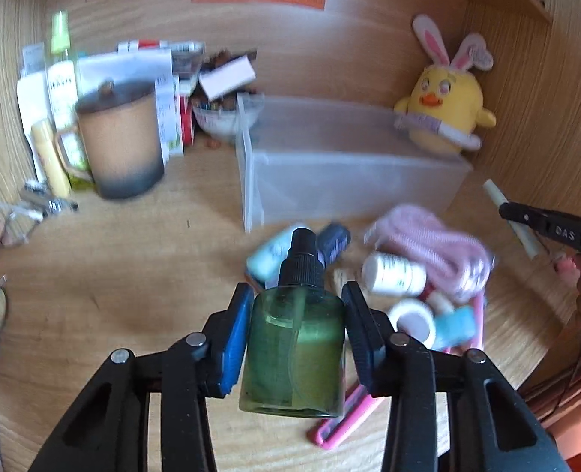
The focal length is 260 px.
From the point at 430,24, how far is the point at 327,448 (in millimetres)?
595

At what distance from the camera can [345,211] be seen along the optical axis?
0.848 ft

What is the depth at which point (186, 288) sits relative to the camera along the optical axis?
0.188m

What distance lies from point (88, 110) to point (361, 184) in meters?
0.262

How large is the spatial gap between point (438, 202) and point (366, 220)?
10.1cm

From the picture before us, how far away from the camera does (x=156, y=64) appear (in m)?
0.208

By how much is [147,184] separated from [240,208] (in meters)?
0.108

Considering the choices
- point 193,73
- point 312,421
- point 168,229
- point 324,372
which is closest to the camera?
point 324,372

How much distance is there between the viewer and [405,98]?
1.477 ft

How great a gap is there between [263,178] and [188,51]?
0.198m

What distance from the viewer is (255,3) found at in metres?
0.278

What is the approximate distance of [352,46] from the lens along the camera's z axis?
36.2 centimetres

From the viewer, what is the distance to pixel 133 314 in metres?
0.165

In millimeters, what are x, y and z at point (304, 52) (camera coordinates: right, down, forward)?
(21, -301, 357)

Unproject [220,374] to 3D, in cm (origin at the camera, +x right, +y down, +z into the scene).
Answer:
(-2.1, 4.0, 6.7)

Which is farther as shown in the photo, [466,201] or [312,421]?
[466,201]

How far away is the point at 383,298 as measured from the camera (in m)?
0.202

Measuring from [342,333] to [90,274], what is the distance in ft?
0.690

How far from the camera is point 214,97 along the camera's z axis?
30.8cm

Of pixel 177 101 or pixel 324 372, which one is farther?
pixel 177 101

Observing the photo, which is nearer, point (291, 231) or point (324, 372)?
point (324, 372)

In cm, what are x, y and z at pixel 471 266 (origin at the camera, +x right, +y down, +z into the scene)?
(14.9, 2.7, 18.0)

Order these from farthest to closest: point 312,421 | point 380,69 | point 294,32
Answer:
point 380,69
point 294,32
point 312,421
